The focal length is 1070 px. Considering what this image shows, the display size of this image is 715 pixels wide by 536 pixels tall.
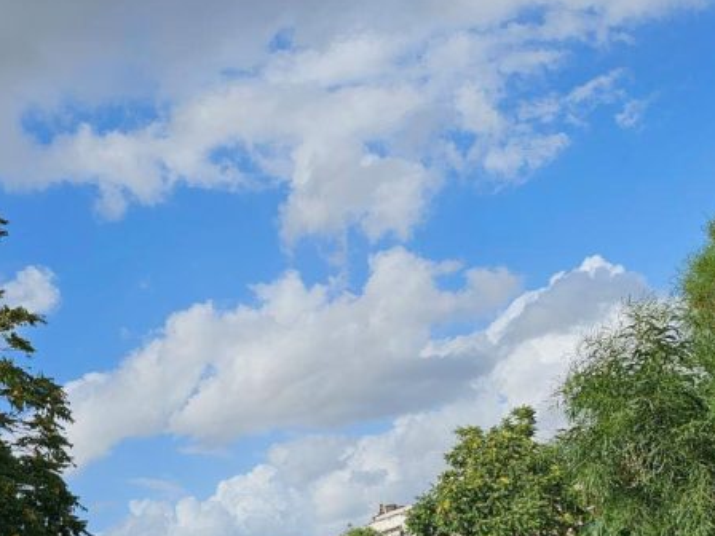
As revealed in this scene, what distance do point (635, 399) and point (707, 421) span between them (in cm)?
85

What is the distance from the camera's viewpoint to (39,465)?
71.1ft

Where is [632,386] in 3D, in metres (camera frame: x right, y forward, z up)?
(3.23, 12.47, -1.40)

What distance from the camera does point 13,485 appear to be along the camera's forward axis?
20635 mm

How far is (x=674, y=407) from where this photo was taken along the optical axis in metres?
12.1

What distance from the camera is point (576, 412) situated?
42.5 ft

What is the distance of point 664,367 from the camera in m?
12.7

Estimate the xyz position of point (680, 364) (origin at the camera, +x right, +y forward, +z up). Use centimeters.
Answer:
(388, 1282, -117)

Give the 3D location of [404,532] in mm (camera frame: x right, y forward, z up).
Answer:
(1963, 43672, -11003)

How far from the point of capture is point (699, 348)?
12.8m

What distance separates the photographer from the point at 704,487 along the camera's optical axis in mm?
11529

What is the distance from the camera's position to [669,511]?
1184 centimetres

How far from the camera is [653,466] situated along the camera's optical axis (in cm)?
1219
